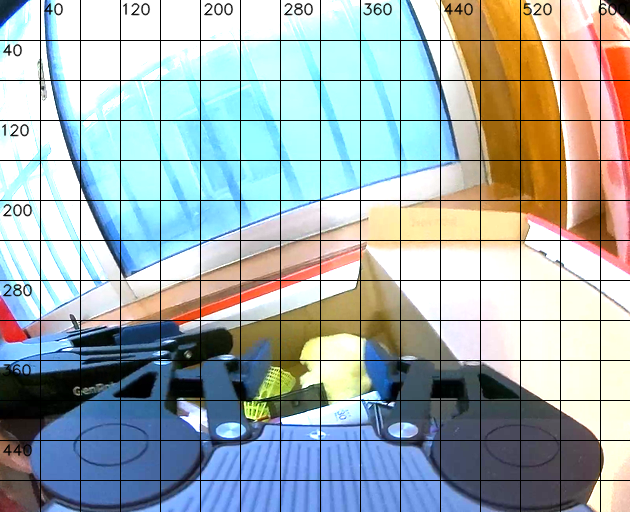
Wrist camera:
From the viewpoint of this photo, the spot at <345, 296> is 0.328 m away.
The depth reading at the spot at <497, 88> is 0.313 m.
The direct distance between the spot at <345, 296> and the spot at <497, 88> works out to 0.385 m.
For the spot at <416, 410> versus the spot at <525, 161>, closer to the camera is the spot at <416, 410>.
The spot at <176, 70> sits 0.356 m from the camera.
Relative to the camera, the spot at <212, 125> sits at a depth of 0.407 m.
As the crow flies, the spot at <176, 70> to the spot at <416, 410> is 0.540 m.
